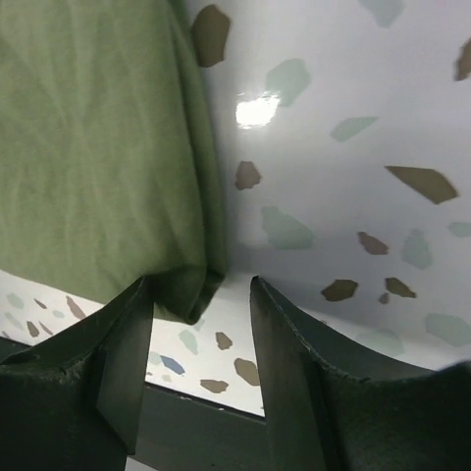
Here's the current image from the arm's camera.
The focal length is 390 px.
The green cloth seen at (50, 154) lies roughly 7 cm from the fingertips.
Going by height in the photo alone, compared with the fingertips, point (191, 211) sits higher.
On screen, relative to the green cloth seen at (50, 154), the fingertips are lower.
